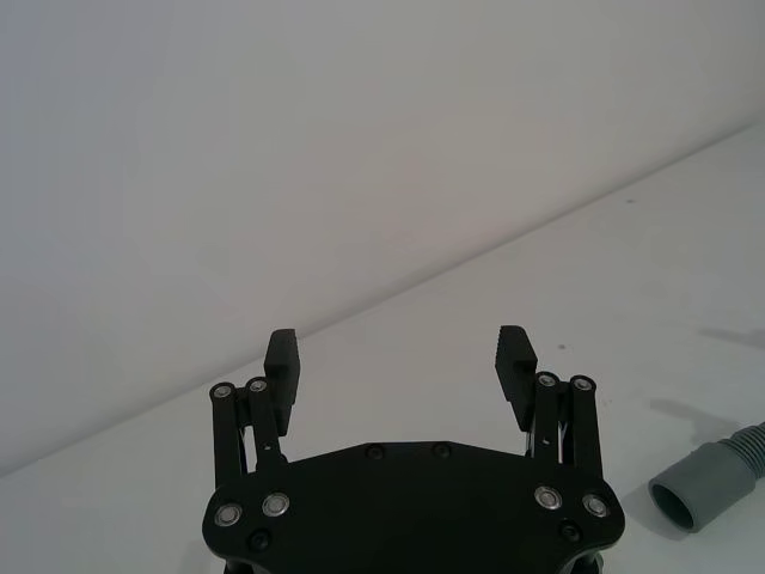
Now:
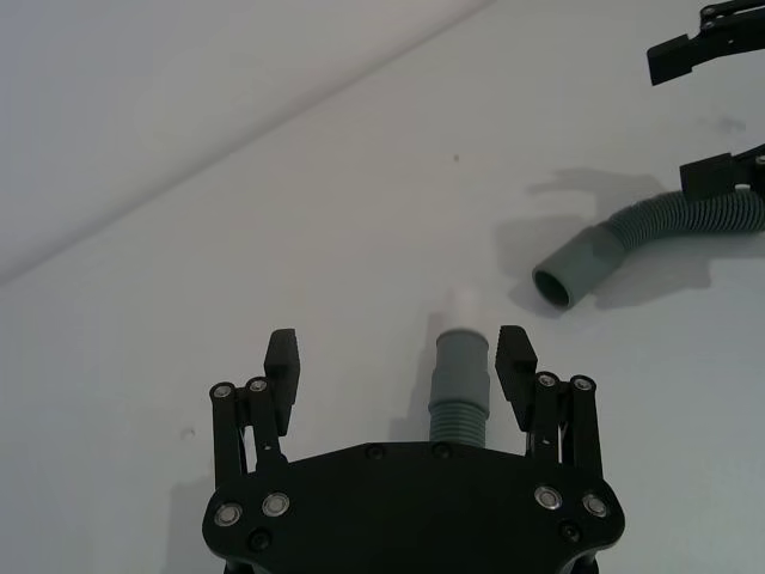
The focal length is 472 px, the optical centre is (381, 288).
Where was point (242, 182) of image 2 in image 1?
[361, 340]
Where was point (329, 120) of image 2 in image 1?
[443, 288]
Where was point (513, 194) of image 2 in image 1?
[626, 378]
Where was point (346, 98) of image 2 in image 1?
[458, 269]
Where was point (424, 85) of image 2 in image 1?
[532, 261]
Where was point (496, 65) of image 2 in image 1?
[602, 246]
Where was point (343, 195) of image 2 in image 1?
[455, 363]
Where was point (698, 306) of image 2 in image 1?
out of view
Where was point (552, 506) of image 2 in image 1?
on the gripper
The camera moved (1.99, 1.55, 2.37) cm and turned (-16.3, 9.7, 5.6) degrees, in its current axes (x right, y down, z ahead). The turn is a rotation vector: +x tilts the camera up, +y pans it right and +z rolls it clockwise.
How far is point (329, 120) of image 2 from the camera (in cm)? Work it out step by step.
Match in image 1: (443, 288)
Lens distortion: small
With the camera's turn undone = (443, 288) rotated by (16.3, -9.7, -5.6) degrees = (356, 148)
Shift in y = 148 - 120 = 28 px
Pixels from centre = 148 - 288 = -140 px
Depth = (focal length × move down - pixels from centre × move ahead) / shift = (472 × 1.55 - (-140) × 2.37) / 28 = (731.6 - (-331.8)) / 28 = 1063.4 / 28 = 38.0 cm
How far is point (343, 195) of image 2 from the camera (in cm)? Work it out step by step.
Match in image 1: (455, 363)
Lens distortion: small
With the camera's turn undone = (455, 363) rotated by (16.3, -9.7, -5.6) degrees = (374, 224)
Shift in x = 374 - 343 = 31 px
Pixels from centre = 374 - 381 = -7 px
Depth = (focal length × move right - pixels from centre × move ahead) / shift = (472 × 1.99 - (-7) × 2.37) / 31 = (939.28 - (-16.59)) / 31 = 955.87 / 31 = 30.8 cm
